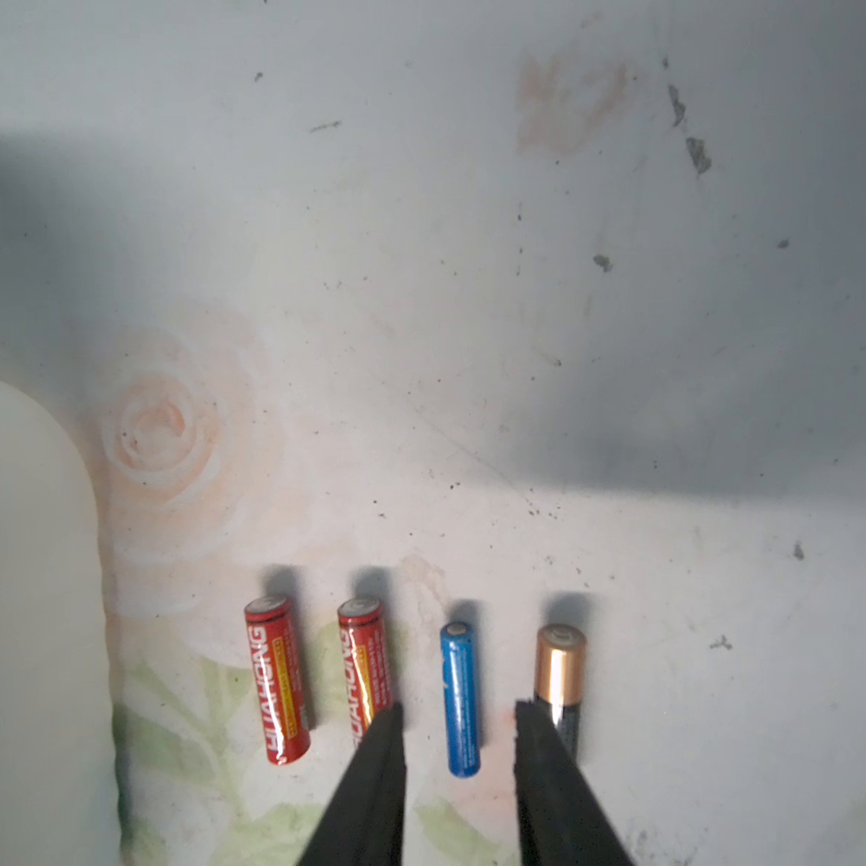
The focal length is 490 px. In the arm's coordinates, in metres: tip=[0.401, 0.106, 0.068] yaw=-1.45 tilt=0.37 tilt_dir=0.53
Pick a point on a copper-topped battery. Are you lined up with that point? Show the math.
Copper-topped battery: pixel (558, 687)
Spot straight below the gripper: (472, 594)
Offset right in the picture ≈ 0.026 m
Offset up in the picture ≈ -0.019 m
Picture right, in the arm's axes = (cos(yaw), sin(yaw)) = (cos(-1.45), sin(-1.45)) = (0.121, -0.993)
Picture up, in the arm's axes = (-sin(yaw), cos(yaw)) = (0.993, 0.121)
Move = offset right × picture right + offset up × picture up = 0.026 × (0.121, -0.993) + (-0.019) × (0.993, 0.121) = (-0.016, -0.028) m
Target = tip + move = (0.401, 0.106) + (-0.016, -0.028) = (0.385, 0.078) m
Distance to move = √((-0.016)² + (-0.028)²) = 0.032 m
Lined up (within 0.02 m)? 0.032 ≥ 0.02, so no
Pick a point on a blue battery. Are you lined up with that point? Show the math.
Blue battery: pixel (457, 639)
Spot straight below the gripper: (472, 594)
Offset right in the picture ≈ -0.004 m
Offset up in the picture ≈ -0.010 m
Picture right, in the arm's axes = (cos(yaw), sin(yaw)) = (cos(-1.45), sin(-1.45)) = (0.121, -0.993)
Picture up, in the arm's axes = (-sin(yaw), cos(yaw)) = (0.993, 0.121)
Move = offset right × picture right + offset up × picture up = -0.004 × (0.121, -0.993) + (-0.010) × (0.993, 0.121) = (-0.010, 0.003) m
Target = tip + move = (0.401, 0.106) + (-0.010, 0.003) = (0.391, 0.109) m
Distance to move = √((-0.010)² + 0.003²) = 0.010 m
Lined up (within 0.02 m)? 0.010 < 0.02, so yes
